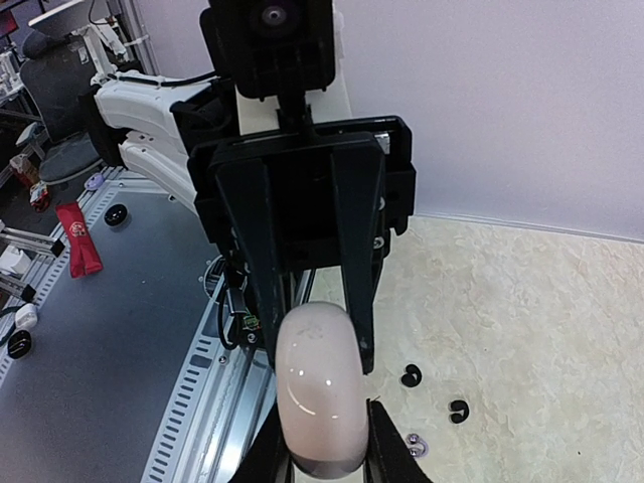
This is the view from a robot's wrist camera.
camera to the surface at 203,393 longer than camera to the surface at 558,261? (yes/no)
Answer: no
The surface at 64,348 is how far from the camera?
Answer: 41.0 cm
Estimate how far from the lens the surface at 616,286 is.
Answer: 40.3 cm
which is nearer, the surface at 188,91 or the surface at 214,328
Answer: the surface at 188,91
